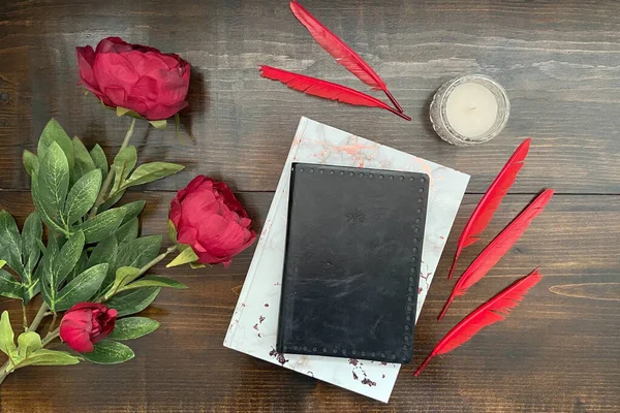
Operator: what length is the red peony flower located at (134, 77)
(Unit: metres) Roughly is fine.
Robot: 0.11 metres
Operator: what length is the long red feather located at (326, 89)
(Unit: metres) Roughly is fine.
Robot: 0.17 metres
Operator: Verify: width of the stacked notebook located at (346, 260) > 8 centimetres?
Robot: yes
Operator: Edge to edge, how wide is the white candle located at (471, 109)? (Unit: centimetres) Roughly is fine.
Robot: 6 centimetres
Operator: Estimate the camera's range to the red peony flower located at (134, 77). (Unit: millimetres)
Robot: 858 millimetres
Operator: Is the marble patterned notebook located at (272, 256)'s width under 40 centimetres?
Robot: yes
